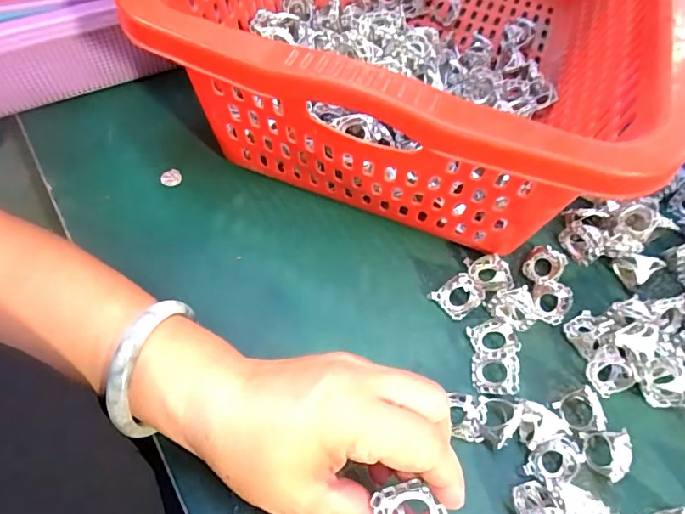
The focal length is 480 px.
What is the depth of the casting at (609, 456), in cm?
27.7
